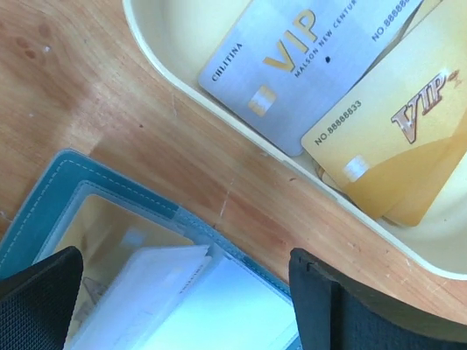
Input: After flipping this image so left swaps with right, is the gold card at (387, 143) on the right or left?
Output: Left.
Input: With pixel x growing to the right, is the gripper's x-coordinate larger or smaller than the silver card at (302, 45)'s in the camera image?
Output: Smaller.
Input: If a tape measure were stretched from the gold card at (387, 143) to the silver card at (302, 45), which way would it unroll in the image, right or left?
Output: Left.
